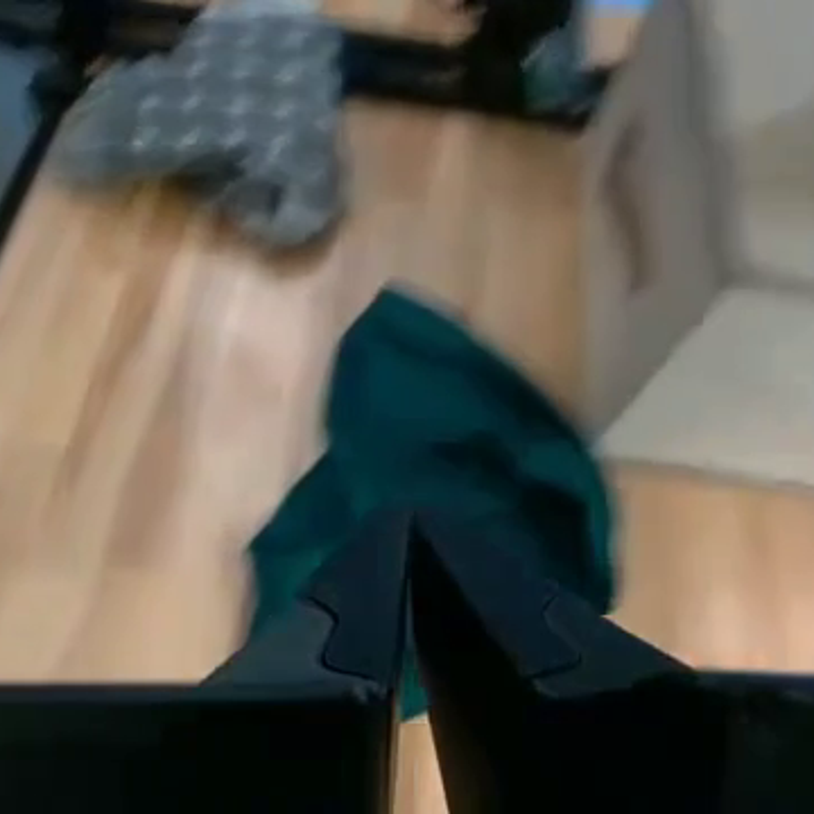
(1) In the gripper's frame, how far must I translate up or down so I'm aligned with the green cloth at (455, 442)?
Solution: down: 12.4 cm
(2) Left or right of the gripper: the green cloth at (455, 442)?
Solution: right
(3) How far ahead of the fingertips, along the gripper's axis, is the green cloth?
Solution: 32.6 cm
